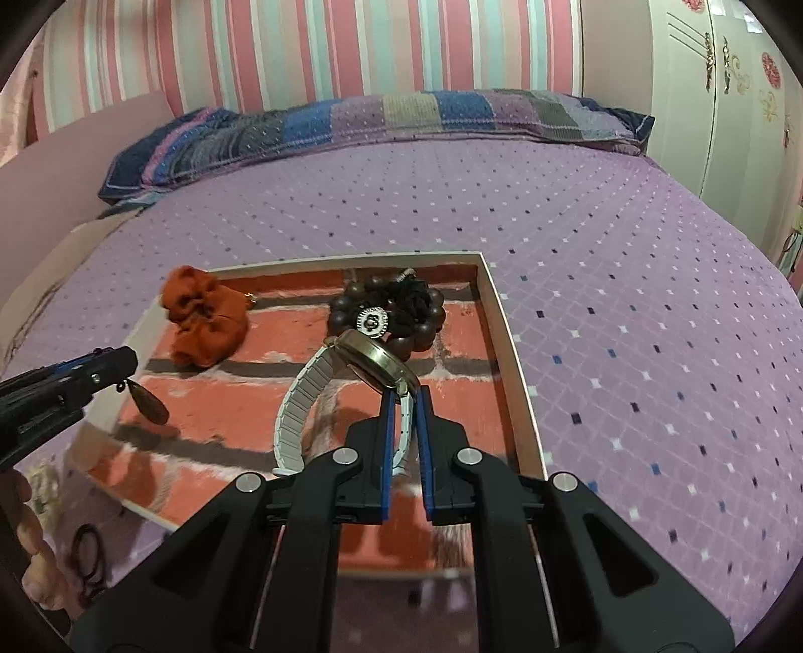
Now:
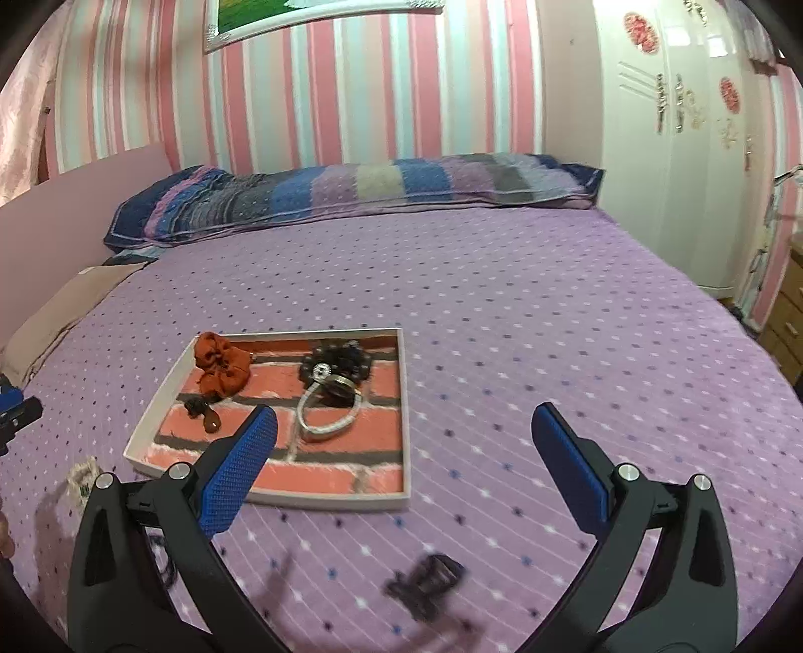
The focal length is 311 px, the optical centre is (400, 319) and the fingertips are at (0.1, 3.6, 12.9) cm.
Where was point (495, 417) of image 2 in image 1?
[628, 391]
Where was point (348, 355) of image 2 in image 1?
[410, 292]
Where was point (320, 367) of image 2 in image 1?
[369, 314]
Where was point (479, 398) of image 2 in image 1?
[603, 361]
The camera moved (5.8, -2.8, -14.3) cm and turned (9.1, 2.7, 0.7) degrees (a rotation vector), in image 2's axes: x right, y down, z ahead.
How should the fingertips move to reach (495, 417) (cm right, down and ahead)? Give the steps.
Match in image 1: (628, 391)
Lens distortion: too large to triangulate
Depth by eye: about 32.2 cm
Right of the camera: about 10.5 cm
Down from the camera: about 10.8 cm
From the fingertips = (right, down, depth) - fingertips = (10.5, 10.8, 32.2) - (0.1, 3.6, 12.9) = (10.4, 7.2, 19.3) cm
Would the fingertips close on that exact spot? no
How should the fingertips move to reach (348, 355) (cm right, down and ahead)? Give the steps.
Match in image 1: (410, 292)
Lens distortion: small
Corrected for the turn = (410, 292) rotated by (-9.1, -2.7, -0.7) degrees = (395, 341)
Shift in x = 395 - 348 = 47 px
Pixels from centre = 395 - 400 = -5 px
Depth = (focal length * move right - pixels from centre * move ahead) / shift = (311 * 5.8 - (-5) * (-14.3)) / 47 = (1803.8 - 71.5) / 47 = 1732.3 / 47 = 36.9 cm
Right of the camera: about -6.3 cm
Down from the camera: about 4.3 cm
From the fingertips = (right, down, depth) - fingertips = (-6.3, 4.3, 36.9) - (0.1, 3.6, 12.9) = (-6.4, 0.7, 24.0) cm
Would the fingertips close on that exact spot? no
